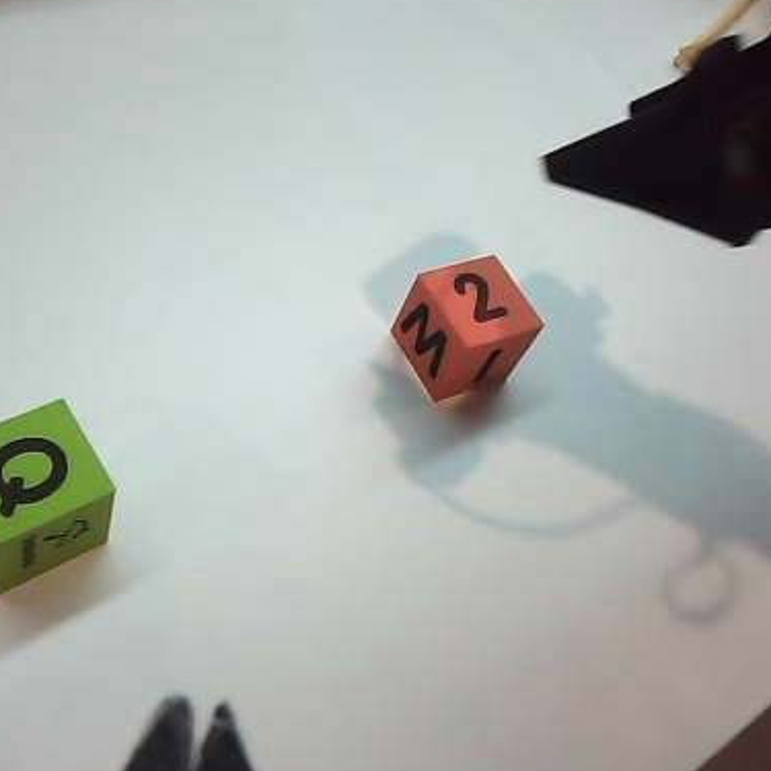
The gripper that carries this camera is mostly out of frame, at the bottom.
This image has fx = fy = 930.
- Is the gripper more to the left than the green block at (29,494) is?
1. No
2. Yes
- 1
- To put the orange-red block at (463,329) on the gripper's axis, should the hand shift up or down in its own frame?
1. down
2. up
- 1
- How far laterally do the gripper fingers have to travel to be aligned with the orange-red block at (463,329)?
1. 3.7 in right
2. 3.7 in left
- 1
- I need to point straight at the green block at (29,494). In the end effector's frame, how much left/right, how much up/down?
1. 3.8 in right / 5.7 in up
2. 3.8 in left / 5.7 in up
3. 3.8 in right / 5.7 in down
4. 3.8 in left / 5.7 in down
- 4
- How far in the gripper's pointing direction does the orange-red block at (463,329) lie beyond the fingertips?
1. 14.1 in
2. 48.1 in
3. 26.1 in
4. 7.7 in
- 1
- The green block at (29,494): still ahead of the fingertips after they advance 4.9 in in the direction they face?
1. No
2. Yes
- 2
